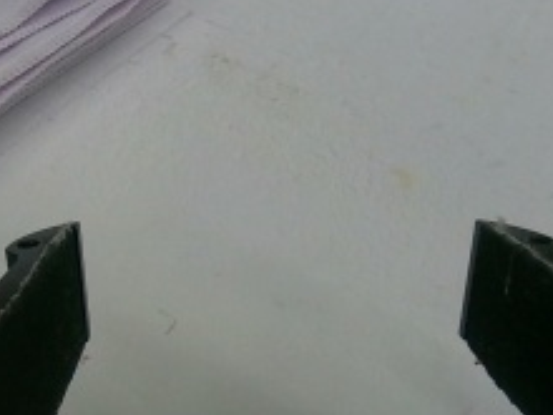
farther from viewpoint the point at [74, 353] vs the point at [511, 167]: the point at [511, 167]
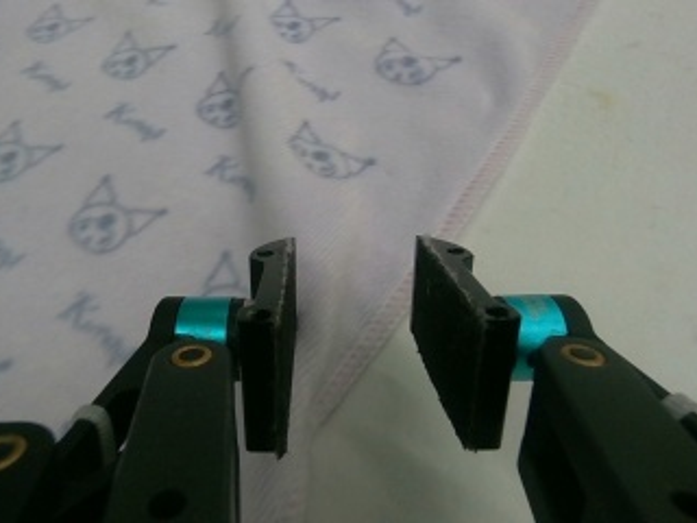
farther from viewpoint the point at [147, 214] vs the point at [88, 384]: the point at [147, 214]
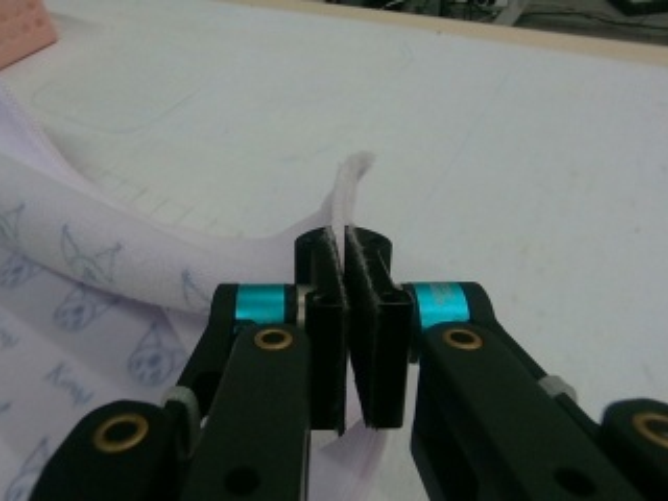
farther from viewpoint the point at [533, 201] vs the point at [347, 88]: the point at [347, 88]
